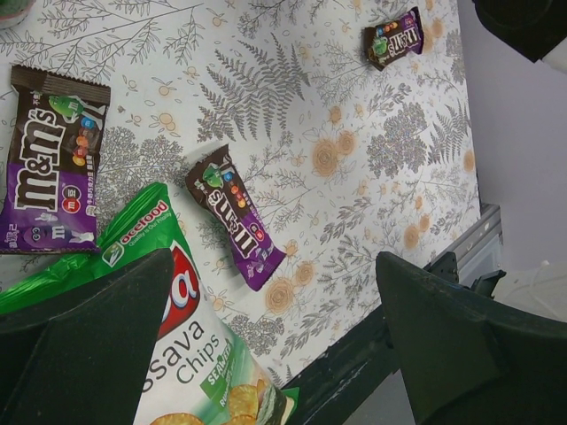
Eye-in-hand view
How far are you from the chips bag seen at (204,380)? Measure from the fingertips. (in inches) Just the number. -> 6.0
What advance is still needed to bring the fingertips level with the can in inches? Just the number. -> 6.0
Operator check: the can left or right of TCP? -> left
Along the gripper's pointing direction, how far is the fingertip plane from the packet seen at (48,217) in inches? Just the number. -> 2.5
In this picture, the packet seen at (48,217) is left of the gripper or right? -> left
